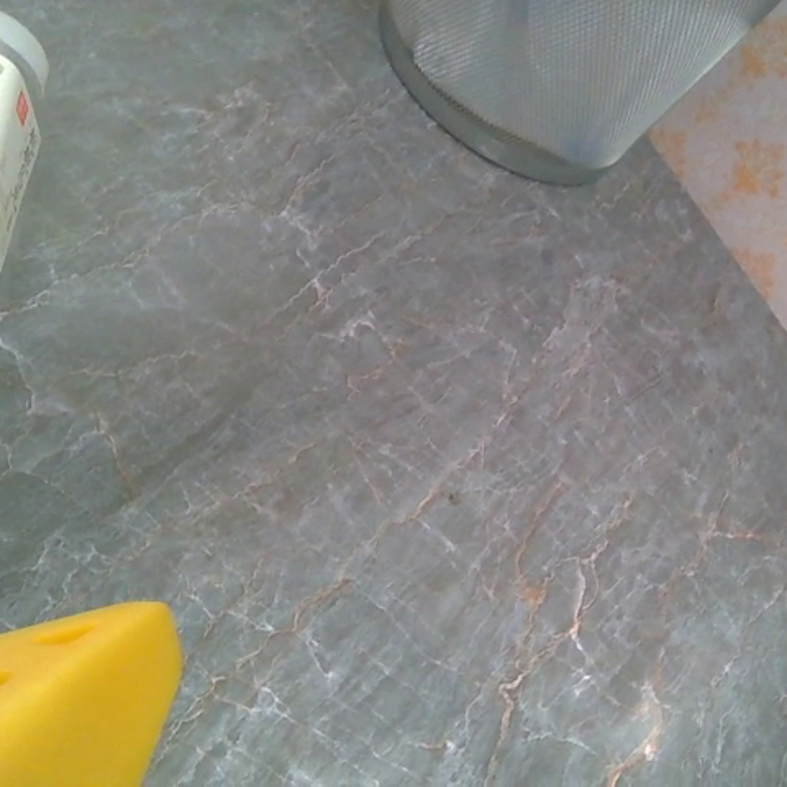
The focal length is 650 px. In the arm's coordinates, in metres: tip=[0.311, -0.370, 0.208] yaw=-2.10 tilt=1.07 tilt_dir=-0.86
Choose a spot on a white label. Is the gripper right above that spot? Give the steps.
White label: at (7, 140)
Spot straight below the gripper: (246, 716)
Offset right in the picture ≈ -0.127 m
Offset up in the picture ≈ 0.177 m
Picture right, in the arm's axes = (cos(yaw), sin(yaw)) = (cos(-2.10), sin(-2.10)) = (-0.505, -0.863)
Picture up, in the arm's axes = (-sin(yaw), cos(yaw)) = (0.863, -0.505)
Move = offset right × picture right + offset up × picture up = -0.127 × (-0.505, -0.863) + 0.177 × (0.863, -0.505) = (0.217, 0.020) m
New position = tip + move = (0.311, -0.370) + (0.217, 0.020) = (0.528, -0.350) m
Distance to move = √(0.217² + 0.020²) = 0.218 m
Lined up (within 0.02 m)? 0.218 ≥ 0.02, so no
